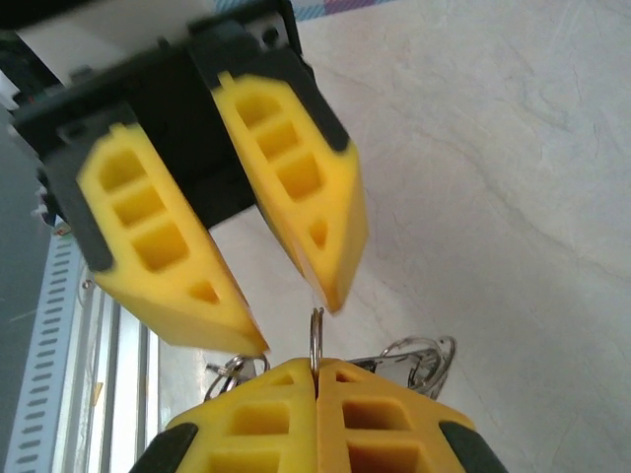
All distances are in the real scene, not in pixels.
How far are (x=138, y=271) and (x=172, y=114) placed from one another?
5.9 cm

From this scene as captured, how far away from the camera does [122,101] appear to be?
0.11 metres

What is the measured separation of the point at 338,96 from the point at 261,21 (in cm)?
38.9

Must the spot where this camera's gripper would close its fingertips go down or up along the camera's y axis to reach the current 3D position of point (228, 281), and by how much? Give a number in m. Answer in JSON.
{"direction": "up", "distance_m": 0.025}

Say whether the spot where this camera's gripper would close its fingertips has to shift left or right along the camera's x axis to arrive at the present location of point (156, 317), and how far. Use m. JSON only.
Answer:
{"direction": "left", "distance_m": 0.037}

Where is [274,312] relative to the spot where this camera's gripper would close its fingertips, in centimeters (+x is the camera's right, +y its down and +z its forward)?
(-3.5, 3.4, 26.6)

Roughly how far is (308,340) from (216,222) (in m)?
0.21

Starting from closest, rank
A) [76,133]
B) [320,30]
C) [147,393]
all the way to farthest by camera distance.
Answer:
[76,133], [147,393], [320,30]

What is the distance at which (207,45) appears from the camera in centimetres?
11.3

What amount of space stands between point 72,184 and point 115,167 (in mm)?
11

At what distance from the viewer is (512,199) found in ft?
1.28

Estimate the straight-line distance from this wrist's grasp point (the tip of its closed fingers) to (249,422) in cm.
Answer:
2.4

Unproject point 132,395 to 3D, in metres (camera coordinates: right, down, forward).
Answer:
(-0.156, 0.138, 0.335)

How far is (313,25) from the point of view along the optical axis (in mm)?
585

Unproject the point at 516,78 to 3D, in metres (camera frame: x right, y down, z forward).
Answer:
(0.255, -0.199, 0.477)

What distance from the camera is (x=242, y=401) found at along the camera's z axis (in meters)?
0.07

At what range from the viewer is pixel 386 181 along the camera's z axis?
0.42 meters

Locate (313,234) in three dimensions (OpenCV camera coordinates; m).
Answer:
(0.000, -0.001, 0.089)

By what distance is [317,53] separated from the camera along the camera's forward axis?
548 millimetres

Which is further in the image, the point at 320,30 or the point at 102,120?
the point at 320,30

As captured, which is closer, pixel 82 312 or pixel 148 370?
pixel 148 370

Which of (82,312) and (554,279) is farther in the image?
(82,312)

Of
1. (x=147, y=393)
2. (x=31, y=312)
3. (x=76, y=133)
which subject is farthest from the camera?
(x=31, y=312)

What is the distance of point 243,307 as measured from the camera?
8.4 centimetres

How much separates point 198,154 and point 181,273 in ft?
0.21

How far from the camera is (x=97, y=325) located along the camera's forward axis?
0.37 metres

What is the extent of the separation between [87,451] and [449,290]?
1.108ft
